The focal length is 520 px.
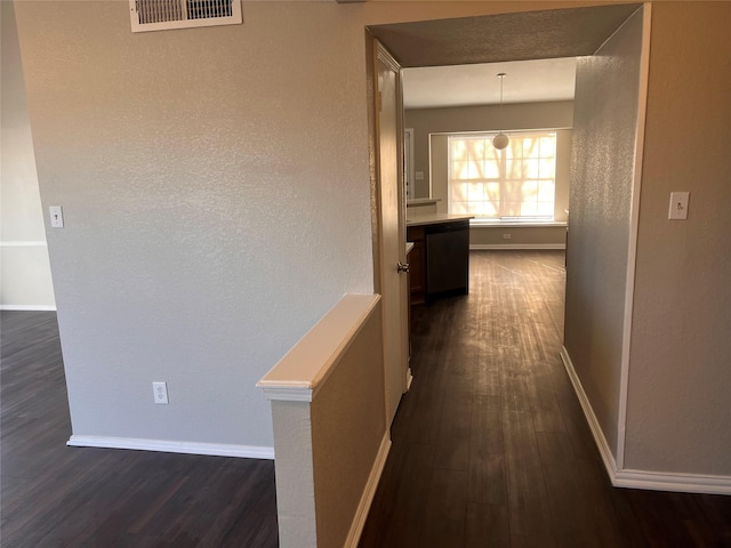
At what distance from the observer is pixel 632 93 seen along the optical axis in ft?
7.20

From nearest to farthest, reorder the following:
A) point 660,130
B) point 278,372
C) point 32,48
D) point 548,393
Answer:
point 278,372 < point 660,130 < point 32,48 < point 548,393

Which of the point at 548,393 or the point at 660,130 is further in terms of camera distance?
the point at 548,393

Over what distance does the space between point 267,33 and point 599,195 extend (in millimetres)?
1859

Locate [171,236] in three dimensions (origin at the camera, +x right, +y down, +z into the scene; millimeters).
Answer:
(-950, -182, 2564)

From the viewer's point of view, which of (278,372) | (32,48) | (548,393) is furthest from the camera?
(548,393)

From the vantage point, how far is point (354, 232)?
239cm

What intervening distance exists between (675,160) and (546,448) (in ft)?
4.93

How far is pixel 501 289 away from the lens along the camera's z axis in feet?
20.5

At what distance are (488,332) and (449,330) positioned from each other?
0.34 meters

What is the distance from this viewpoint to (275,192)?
2.43 m

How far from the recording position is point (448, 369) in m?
3.78

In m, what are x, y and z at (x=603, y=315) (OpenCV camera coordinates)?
(1.20, 0.21, 2.64)

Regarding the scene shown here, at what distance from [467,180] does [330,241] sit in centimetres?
715

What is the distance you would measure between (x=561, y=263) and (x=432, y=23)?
20.6 feet

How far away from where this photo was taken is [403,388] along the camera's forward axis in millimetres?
3344

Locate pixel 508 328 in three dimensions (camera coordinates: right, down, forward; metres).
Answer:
(1.29, 0.49, 4.72)

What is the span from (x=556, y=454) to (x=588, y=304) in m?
0.89

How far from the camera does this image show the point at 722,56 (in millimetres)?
2016

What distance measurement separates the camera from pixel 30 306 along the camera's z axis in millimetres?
6031

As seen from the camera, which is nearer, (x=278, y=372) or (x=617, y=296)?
(x=278, y=372)

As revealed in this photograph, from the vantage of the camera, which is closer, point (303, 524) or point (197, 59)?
point (303, 524)

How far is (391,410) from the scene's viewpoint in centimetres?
295
